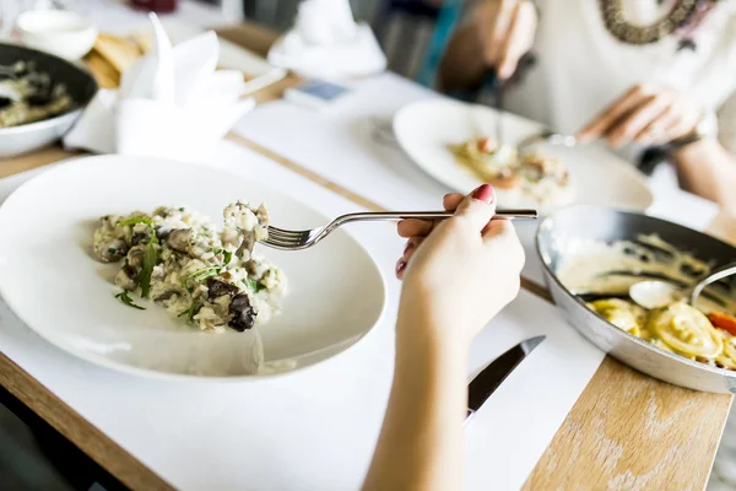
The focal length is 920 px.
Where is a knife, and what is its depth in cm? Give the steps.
Pixel: (497, 373)
Edges: (466, 416), (546, 336)
Apparent size = √((546 − 466)² + (416 − 336)²) = 113 px
Real size ≈ 7.9 cm
Depth = focal length × real size ÷ apparent size = 920 × 7.9 ÷ 113 = 64.3 cm
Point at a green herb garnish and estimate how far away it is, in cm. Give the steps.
Pixel: (147, 268)
Edges: (142, 296), (153, 236)
Apparent size = √((153 − 142)² + (296 − 236)²) = 61 px
Real size ≈ 4.2 cm
Depth = focal length × real size ÷ apparent size = 920 × 4.2 ÷ 61 = 63.3 cm
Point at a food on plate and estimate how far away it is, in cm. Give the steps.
Pixel: (194, 265)
Edges: (93, 238), (285, 290)
Apparent size = √((285 − 93)² + (290 − 238)²) = 199 px
Real size ≈ 13.7 cm
Depth = focal length × real size ÷ apparent size = 920 × 13.7 ÷ 199 = 63.3 cm
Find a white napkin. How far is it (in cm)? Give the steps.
Pixel: (164, 103)
Edges: (66, 145), (238, 71)
Apparent size = √((238 − 66)² + (145 − 71)²) = 187 px
Real size ≈ 16.0 cm
Depth = focal length × real size ÷ apparent size = 920 × 16.0 ÷ 187 = 78.7 cm
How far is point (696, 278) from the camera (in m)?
0.79
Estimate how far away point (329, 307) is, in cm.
65.7
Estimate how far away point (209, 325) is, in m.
0.61
